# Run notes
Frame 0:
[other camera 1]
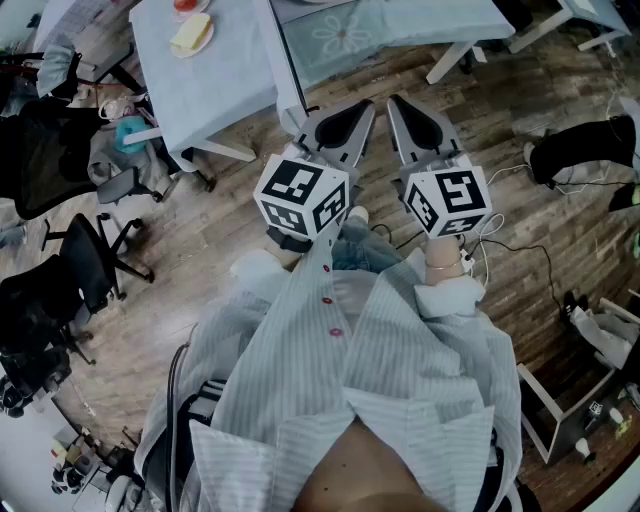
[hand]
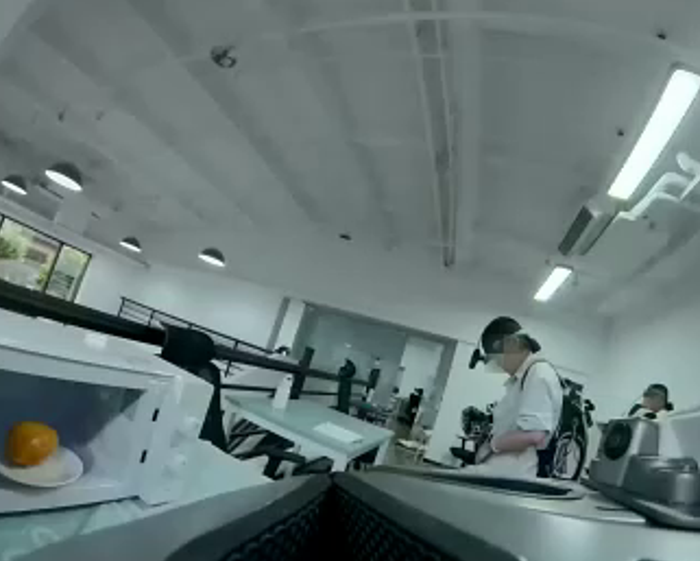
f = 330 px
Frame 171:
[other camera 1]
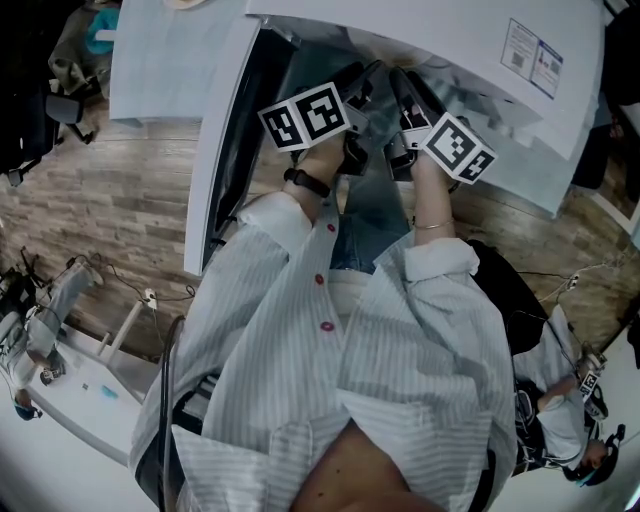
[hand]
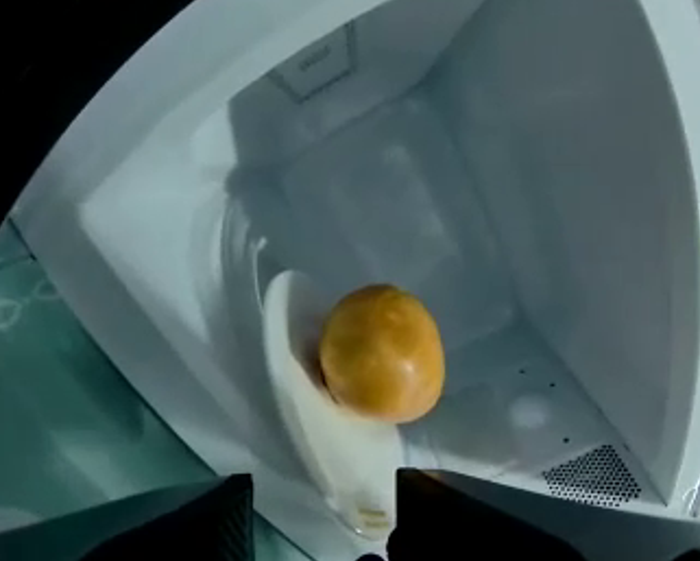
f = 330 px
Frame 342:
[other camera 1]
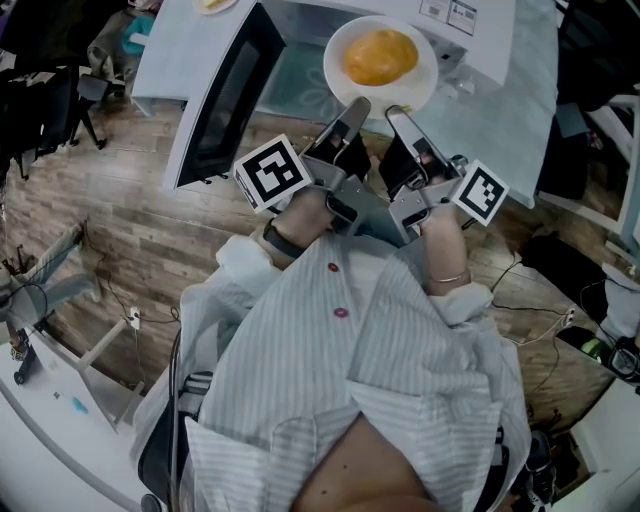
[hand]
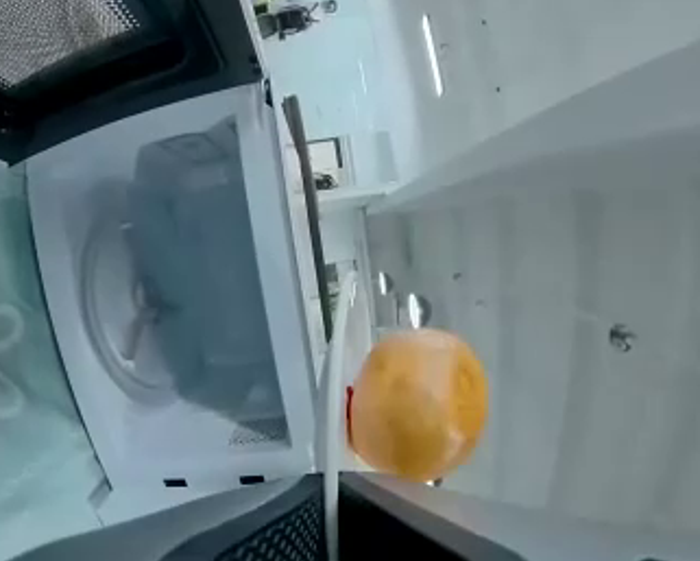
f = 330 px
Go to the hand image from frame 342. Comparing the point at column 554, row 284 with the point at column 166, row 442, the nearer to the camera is the point at column 166, row 442.
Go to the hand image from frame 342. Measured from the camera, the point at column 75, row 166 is 0.23 metres away.
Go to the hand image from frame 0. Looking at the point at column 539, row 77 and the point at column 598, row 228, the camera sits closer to the point at column 539, row 77.
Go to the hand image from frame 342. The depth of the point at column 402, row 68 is 4.71 metres.
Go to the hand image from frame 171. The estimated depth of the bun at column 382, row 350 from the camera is 0.13 metres.
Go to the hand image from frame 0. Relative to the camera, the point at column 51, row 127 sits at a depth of 3.65 metres.
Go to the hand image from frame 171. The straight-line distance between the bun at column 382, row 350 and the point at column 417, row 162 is 0.25 metres.
